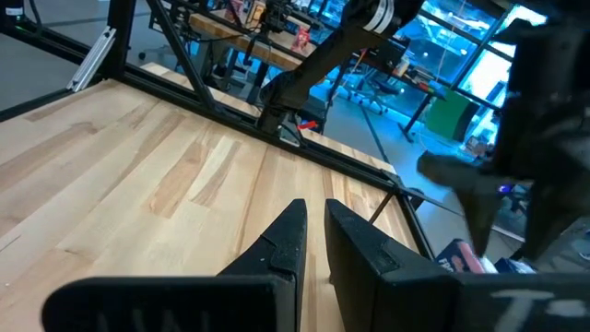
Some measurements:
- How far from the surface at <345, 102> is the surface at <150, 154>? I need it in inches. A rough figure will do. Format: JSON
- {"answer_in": 181}
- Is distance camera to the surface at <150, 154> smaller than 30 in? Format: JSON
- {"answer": true}
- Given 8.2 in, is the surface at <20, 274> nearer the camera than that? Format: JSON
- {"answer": false}
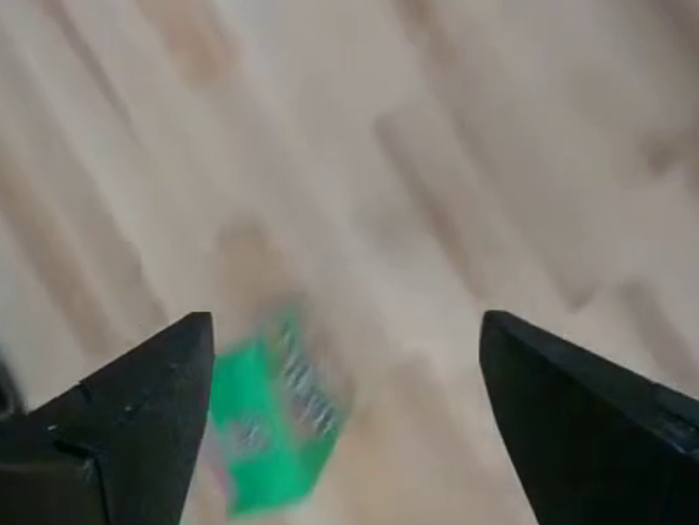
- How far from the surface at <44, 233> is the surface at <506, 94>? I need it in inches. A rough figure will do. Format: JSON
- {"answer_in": 13}
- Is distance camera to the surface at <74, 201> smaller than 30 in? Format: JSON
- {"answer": true}
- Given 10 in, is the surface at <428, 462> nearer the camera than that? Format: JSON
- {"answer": false}
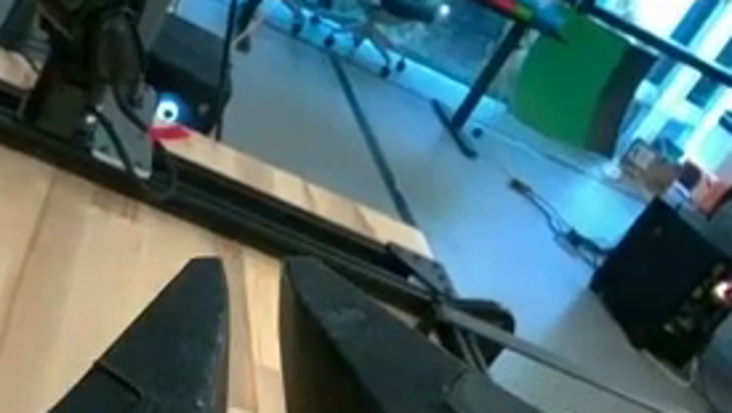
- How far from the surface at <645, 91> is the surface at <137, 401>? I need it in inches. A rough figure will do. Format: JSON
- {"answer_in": 209}
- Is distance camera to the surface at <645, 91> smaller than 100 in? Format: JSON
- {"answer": false}
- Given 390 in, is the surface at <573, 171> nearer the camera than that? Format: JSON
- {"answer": true}
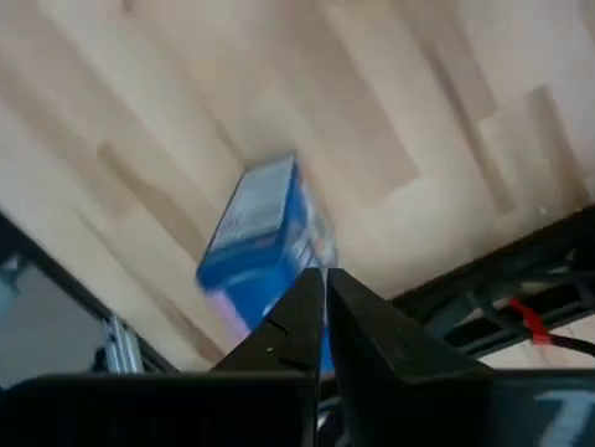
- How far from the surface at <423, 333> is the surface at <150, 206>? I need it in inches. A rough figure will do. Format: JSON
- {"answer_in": 11}
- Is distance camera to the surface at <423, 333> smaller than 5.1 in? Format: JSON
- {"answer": true}
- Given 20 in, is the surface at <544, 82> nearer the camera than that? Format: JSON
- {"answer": true}
